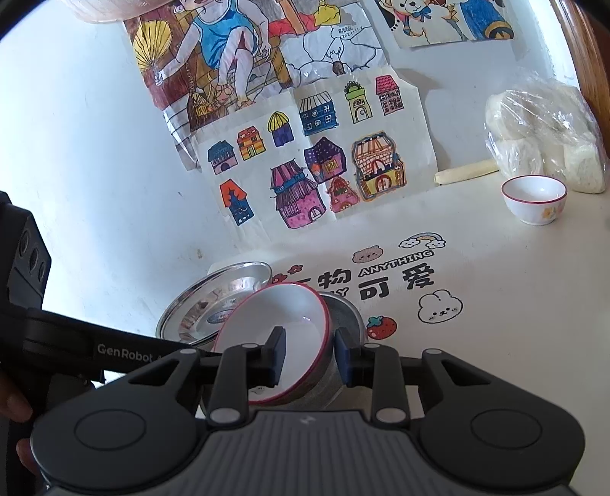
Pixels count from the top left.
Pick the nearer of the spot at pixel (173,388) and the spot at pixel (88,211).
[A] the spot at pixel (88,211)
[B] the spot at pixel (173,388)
B
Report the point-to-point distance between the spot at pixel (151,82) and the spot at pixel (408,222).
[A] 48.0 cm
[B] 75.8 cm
A
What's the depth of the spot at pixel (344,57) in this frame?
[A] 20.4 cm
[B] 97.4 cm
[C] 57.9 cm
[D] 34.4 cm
D
